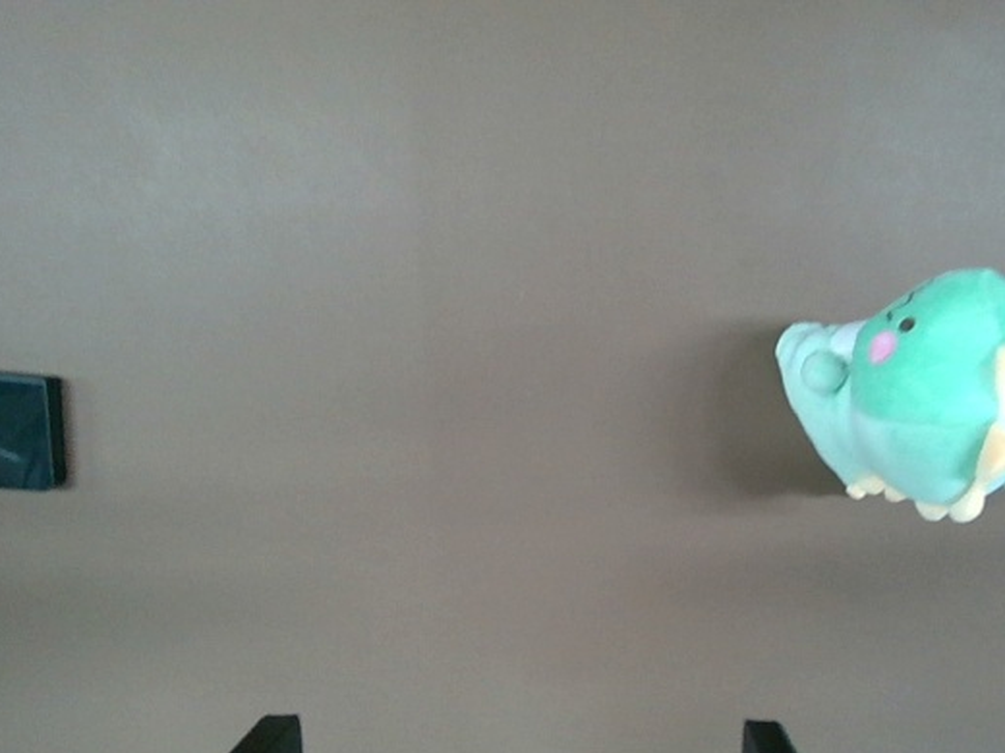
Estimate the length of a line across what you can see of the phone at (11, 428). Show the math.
Actual size ≈ 8.4 cm
Edges: (11, 373), (11, 489)
Apparent size = 489 - 373 = 116 px
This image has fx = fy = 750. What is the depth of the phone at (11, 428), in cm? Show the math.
Depth = focal length * actual size / apparent size = 750 * 8.4 / 116 = 54.3 cm
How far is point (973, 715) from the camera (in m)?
0.613
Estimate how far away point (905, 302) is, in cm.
39.9
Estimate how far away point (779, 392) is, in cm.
54.6
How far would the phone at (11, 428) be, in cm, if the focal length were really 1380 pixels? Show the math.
Depth = focal length * actual size / apparent size = 1380 * 8.4 / 116 = 99.9 cm
